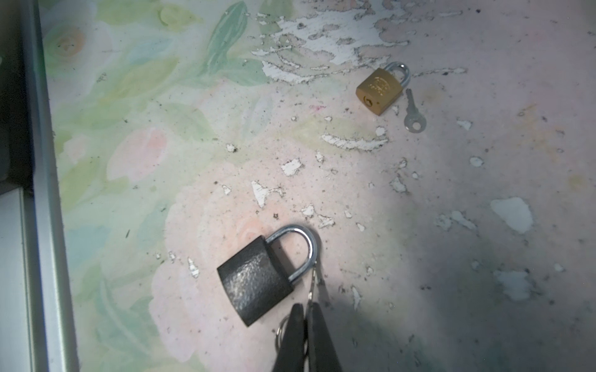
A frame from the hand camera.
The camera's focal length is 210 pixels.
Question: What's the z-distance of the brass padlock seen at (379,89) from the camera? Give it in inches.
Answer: About 5.0 inches.

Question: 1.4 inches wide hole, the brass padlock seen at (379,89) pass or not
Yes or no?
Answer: yes

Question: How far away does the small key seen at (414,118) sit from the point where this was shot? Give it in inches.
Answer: It's 5.2 inches away.

